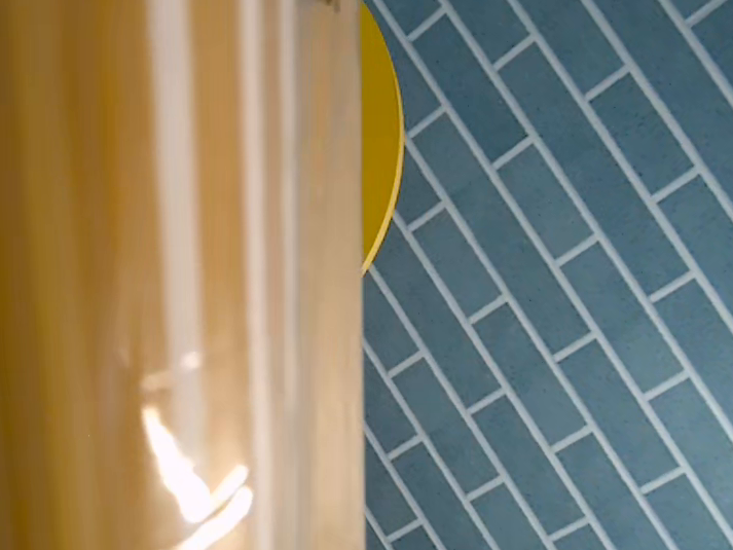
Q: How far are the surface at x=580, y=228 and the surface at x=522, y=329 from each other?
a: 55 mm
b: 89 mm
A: b
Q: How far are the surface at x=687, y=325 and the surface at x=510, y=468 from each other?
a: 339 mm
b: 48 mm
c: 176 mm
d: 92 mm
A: c
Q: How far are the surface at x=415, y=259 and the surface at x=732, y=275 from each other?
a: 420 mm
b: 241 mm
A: b
